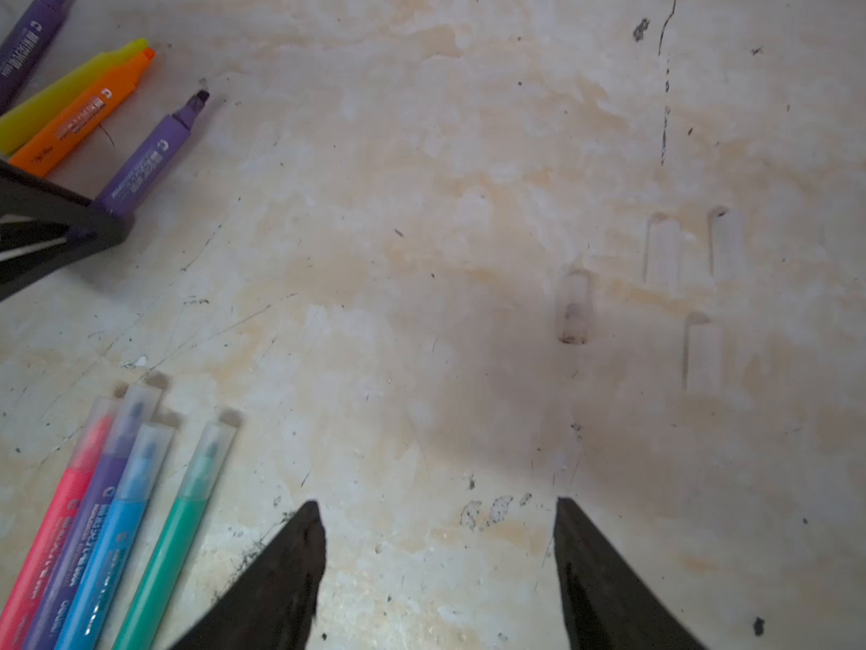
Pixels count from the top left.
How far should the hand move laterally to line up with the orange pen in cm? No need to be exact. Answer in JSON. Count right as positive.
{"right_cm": -25}
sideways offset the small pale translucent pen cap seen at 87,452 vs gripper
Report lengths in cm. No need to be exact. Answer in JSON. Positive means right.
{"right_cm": -19}
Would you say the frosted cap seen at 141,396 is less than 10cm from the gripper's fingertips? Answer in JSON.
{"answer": false}
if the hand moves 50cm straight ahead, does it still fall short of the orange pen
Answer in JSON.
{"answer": false}
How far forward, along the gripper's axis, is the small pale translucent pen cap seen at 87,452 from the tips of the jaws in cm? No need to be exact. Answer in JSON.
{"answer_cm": 8}
